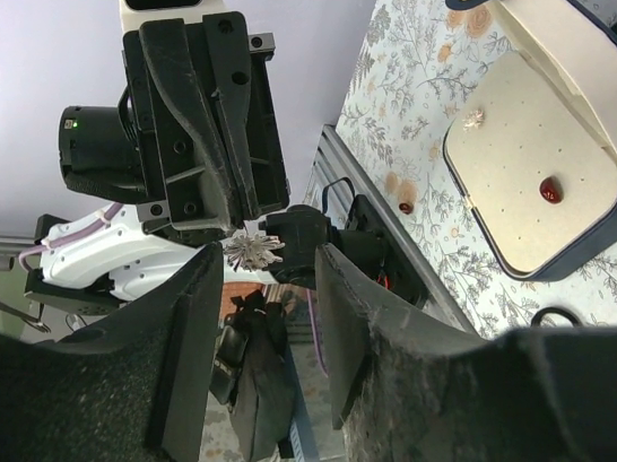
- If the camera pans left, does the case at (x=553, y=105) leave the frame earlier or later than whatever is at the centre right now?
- earlier
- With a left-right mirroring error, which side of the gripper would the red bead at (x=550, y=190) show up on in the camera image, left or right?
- left
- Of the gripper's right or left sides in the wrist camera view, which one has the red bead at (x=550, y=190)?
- right
